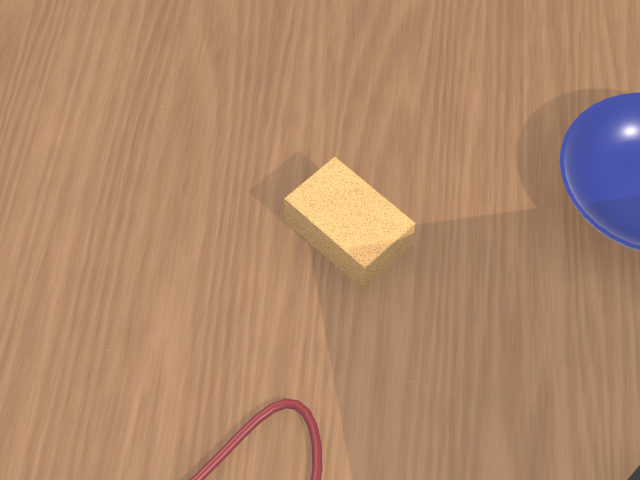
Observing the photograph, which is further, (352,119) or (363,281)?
(352,119)

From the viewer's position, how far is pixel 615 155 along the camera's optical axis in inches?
29.36

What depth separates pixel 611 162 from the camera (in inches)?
29.25

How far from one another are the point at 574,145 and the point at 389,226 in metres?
0.147

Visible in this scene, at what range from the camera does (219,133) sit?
2.482ft

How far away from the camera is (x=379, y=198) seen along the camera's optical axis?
695mm

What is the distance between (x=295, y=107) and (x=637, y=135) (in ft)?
0.791

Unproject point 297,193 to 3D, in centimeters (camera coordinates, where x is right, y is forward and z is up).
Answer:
(-1.5, 69.6, 3.0)

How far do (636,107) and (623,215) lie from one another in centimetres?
8.0

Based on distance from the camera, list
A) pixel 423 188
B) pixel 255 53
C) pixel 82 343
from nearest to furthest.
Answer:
pixel 82 343, pixel 423 188, pixel 255 53

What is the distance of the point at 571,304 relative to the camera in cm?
69.2

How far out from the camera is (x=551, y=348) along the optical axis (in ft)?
2.219

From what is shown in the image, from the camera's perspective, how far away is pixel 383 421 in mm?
651

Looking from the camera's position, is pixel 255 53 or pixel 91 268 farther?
pixel 255 53

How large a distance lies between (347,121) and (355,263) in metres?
0.132

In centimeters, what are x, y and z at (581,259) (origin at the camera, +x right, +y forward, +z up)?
(17.3, 70.9, -1.3)

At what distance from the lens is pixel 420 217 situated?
0.724 m
